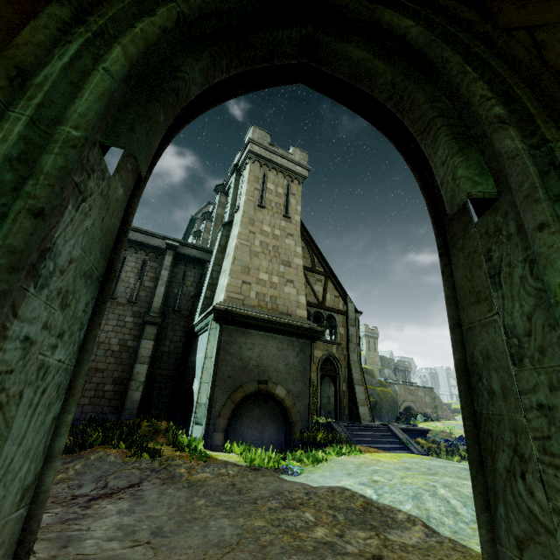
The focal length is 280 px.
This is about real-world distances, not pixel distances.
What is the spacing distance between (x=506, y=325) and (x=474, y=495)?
68 centimetres

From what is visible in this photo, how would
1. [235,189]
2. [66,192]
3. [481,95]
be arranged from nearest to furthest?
[66,192], [481,95], [235,189]

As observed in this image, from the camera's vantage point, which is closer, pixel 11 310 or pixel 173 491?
pixel 11 310

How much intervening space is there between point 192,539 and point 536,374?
5.13 meters

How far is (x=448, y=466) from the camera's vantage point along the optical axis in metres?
8.77

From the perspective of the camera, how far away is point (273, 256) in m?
14.3

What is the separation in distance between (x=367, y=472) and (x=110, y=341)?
12.2 m

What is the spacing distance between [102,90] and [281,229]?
14.7 m

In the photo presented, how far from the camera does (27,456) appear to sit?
84 cm

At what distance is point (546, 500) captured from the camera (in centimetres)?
81

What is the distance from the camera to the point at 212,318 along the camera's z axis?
11.1 meters

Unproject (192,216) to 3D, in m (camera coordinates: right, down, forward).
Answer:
(-9.94, -7.17, 31.66)

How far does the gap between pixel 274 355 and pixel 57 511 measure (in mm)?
7993

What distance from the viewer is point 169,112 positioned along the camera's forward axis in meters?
1.19

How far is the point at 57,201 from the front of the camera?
2.38 feet

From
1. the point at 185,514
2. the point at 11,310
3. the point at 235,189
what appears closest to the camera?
the point at 11,310

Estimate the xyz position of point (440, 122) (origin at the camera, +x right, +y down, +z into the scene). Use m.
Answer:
(0.71, -0.69, 1.23)

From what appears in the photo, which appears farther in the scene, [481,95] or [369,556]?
[369,556]

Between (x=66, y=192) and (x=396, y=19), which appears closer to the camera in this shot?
(x=66, y=192)

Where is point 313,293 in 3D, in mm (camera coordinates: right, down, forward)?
(2147, 864, 17844)

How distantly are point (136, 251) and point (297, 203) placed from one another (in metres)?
9.60

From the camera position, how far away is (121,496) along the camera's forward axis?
5.53 meters

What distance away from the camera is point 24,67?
756 millimetres
